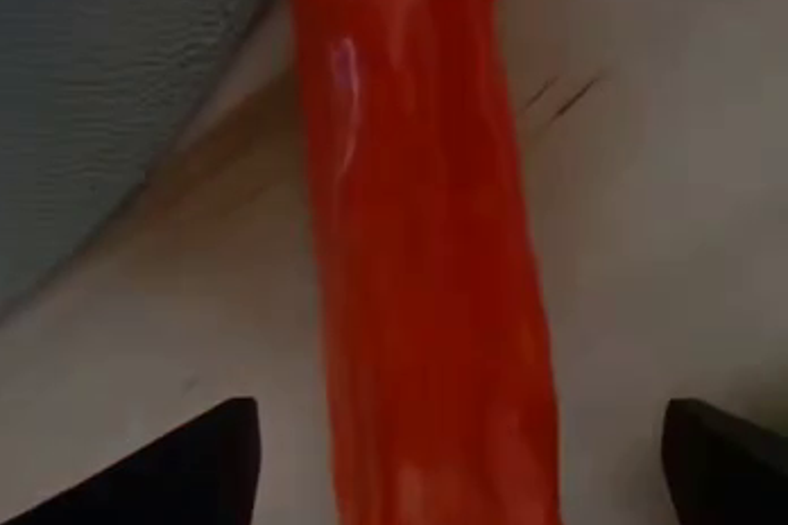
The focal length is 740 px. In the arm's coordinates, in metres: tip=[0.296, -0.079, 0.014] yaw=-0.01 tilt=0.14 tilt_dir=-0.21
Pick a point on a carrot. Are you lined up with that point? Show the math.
Carrot: pixel (433, 324)
Going straight down, the gripper lands at: (470, 435)
Gap right in the image ~ -0.007 m
Gap up in the image ~ 0.020 m
Image right, in the arm's axes = (cos(yaw), sin(yaw)) = (cos(-0.01), sin(-0.01)) = (1.000, -0.010)
Image up, in the arm's axes = (-sin(yaw), cos(yaw)) = (0.010, 1.000)
Move = gap right * image right + gap up * image up = -0.007 * (1.000, -0.010) + 0.020 * (0.010, 1.000) = (-0.007, 0.020) m
Goal = tip + move = (0.296, -0.079) + (-0.007, 0.020) = (0.289, -0.059) m
Length of the move = sqrt((-0.007)**2 + 0.020**2) = 0.021 m
Lined up (within 0.02 m)? 0.021 >= 0.02, so no
